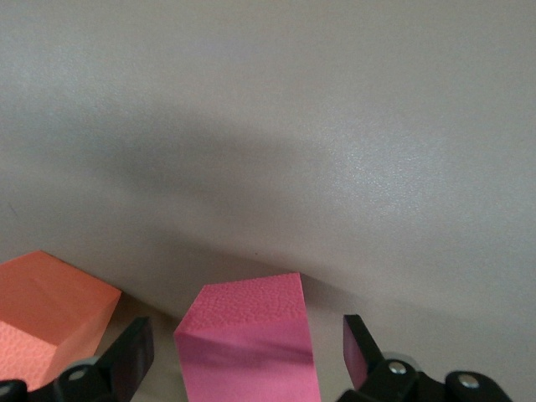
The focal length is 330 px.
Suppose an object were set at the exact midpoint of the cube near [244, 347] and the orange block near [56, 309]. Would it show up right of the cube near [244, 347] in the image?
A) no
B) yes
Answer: A) no
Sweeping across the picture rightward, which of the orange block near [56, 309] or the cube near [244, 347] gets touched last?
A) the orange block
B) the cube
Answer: B) the cube
